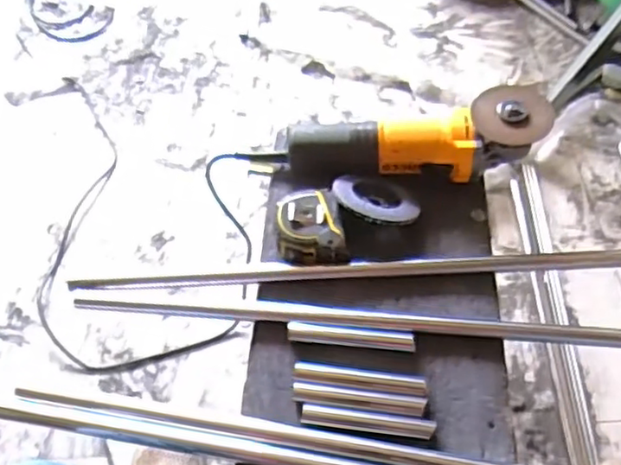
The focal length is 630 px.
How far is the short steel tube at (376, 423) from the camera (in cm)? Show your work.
Endpoints: (300, 413), (435, 431)
Real span ≈ 12.5 cm
Apparent span = √((435 − 300)² + (431 − 413)²) = 136 px
Distance from the camera = focal length × real span / apparent span = 630 × 12.5 / 136 = 57.9 cm
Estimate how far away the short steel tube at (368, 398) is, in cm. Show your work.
Endpoints: (292, 391), (426, 408)
Real span ≈ 12.5 cm
Apparent span = √((426 − 292)² + (408 − 391)²) = 135 px
Distance from the camera = focal length × real span / apparent span = 630 × 12.5 / 135 = 58.3 cm
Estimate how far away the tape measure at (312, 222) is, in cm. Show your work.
Endpoints: (311, 189), (311, 264)
Real span ≈ 8.1 cm
Apparent span = 264 − 189 = 75 px
Distance from the camera = focal length × real span / apparent span = 630 × 8.1 / 75 = 68.0 cm
